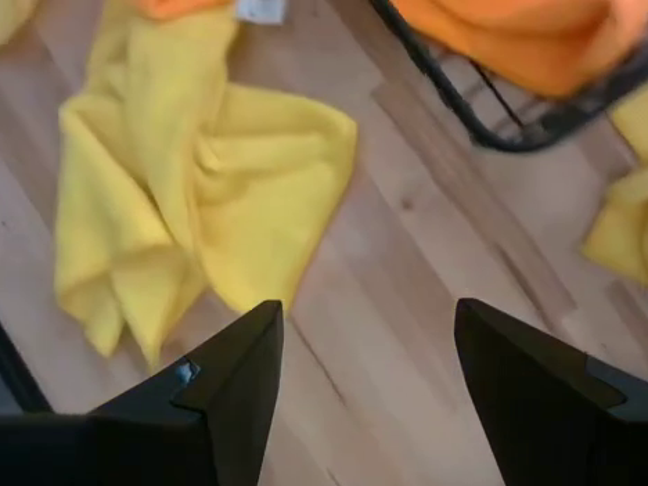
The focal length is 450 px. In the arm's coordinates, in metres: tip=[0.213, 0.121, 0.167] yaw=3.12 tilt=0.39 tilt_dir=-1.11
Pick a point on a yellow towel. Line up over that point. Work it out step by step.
Yellow towel: pixel (187, 180)
Where the gripper would land: (407, 270)
Gap right in the picture ≈ -0.127 m
Gap up in the picture ≈ 0.053 m
Picture right, in the arm's axes = (cos(yaw), sin(yaw)) = (cos(3.12), sin(3.12)) = (-1.000, 0.022)
Picture up, in the arm's axes = (-sin(yaw), cos(yaw)) = (-0.022, -1.000)
Move = gap right × picture right + gap up × picture up = -0.127 × (-1.000, 0.022) + 0.053 × (-0.022, -1.000) = (0.126, -0.056) m
Goal = tip + move = (0.213, 0.121) + (0.126, -0.056) = (0.339, 0.065) m
Length of the move = √(0.126² + (-0.056)²) = 0.138 m
Lined up already (within 0.02 m)? 0.138 ≥ 0.02, so no
